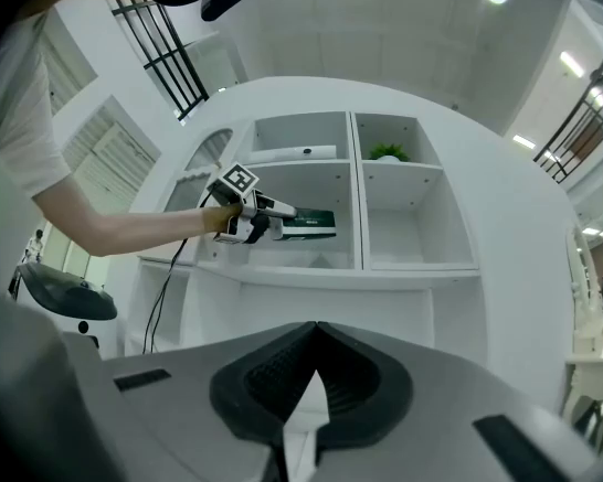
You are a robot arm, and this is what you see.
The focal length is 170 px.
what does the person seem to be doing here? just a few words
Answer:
placing or taking a box at a shelf
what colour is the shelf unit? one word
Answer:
white
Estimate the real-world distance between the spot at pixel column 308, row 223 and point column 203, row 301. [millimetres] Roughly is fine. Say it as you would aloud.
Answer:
three hundred forty-five millimetres
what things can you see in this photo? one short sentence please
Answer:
there's a white shelf unit, a small green plant, a white cylinder, a dark box held in a gripper, a person's arm and some black railings.
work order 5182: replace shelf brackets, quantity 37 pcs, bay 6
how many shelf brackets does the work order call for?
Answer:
it calls for 37 pcs.
